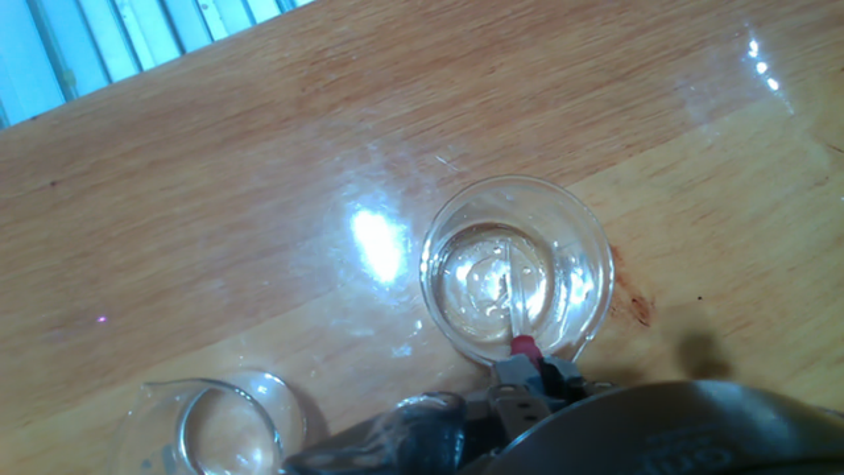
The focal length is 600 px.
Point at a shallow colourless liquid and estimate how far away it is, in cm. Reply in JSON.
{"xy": [493, 276], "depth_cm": 34.4}
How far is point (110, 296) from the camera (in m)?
0.340
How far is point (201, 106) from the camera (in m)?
0.354
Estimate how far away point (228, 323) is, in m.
0.340
